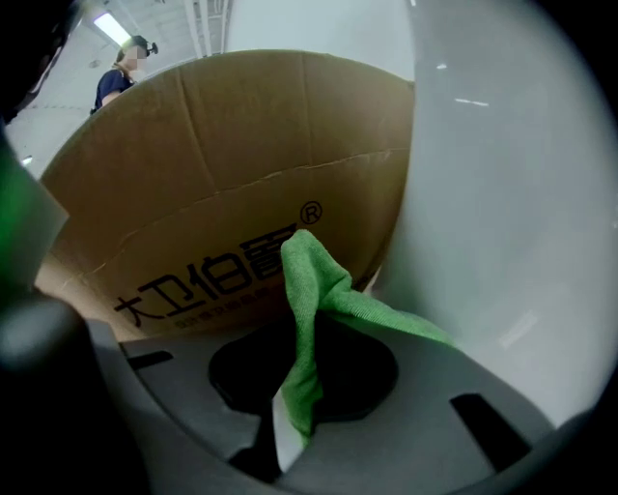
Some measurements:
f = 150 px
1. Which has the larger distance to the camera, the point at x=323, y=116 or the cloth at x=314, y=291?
The point at x=323, y=116.
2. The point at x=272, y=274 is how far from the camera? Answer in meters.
About 0.223 meters.
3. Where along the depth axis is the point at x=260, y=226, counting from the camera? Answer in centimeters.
About 17.2 centimeters.
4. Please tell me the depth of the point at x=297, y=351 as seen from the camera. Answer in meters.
About 0.092 meters.
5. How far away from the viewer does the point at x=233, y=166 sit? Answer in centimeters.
About 12.1 centimeters.
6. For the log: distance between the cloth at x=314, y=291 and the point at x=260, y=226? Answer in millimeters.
About 109 millimeters.
